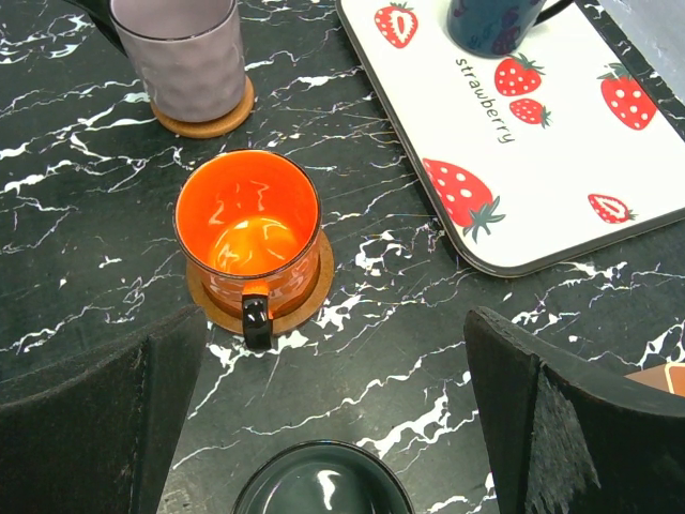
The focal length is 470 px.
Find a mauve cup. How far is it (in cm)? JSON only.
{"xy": [181, 40], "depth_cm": 31.5}
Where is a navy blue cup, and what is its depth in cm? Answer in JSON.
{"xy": [490, 24], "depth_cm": 43.7}
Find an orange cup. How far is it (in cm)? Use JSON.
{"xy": [247, 214], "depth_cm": 34.4}
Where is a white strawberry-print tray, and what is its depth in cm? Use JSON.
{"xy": [559, 168], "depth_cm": 42.4}
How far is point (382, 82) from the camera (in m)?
0.441
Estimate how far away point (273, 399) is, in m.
0.322
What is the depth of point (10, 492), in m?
0.065
